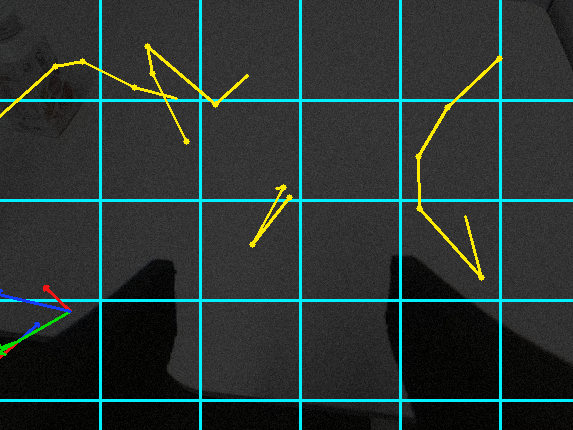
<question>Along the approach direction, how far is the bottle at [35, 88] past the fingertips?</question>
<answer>31.6 centimeters</answer>
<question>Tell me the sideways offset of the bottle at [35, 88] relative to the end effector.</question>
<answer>22.1 centimeters to the left</answer>
